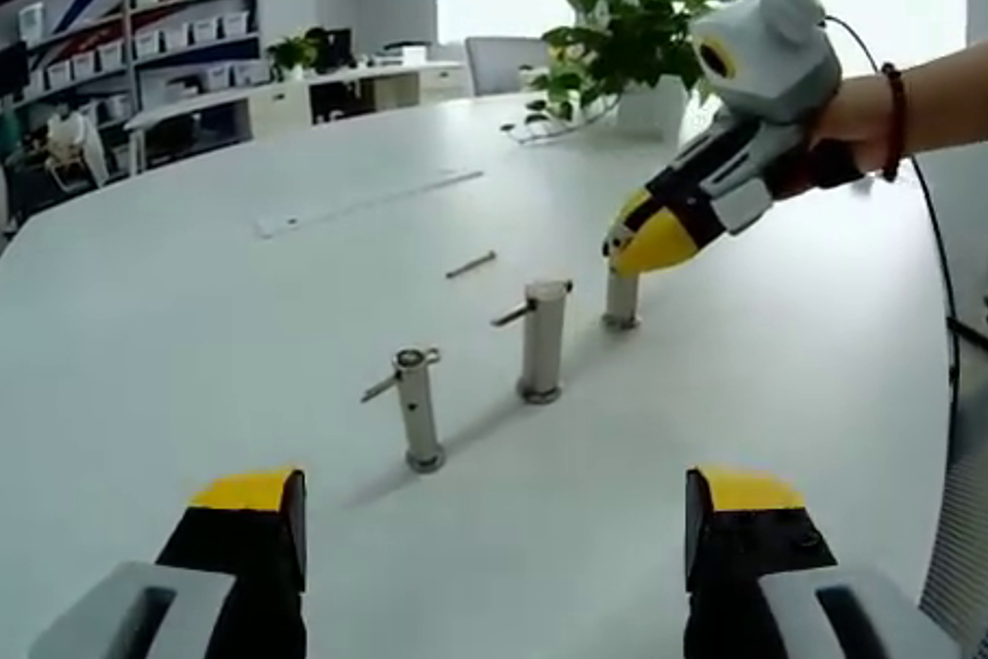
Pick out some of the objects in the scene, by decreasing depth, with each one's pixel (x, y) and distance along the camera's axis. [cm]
- white storage bin: [203, 31]; 378.9 cm
- white storage bin: [177, 38]; 361.7 cm
- white storage bin: [146, 44]; 340.9 cm
- green potted plant: [290, 57]; 291.1 cm
- white desk: [281, 105]; 255.5 cm
- gray mesh chair: [495, 64]; 168.0 cm
- metal cylinder: [621, 292]; 28.4 cm
- metal pin: [542, 309]; 21.2 cm
- metal pin: [410, 375]; 17.2 cm

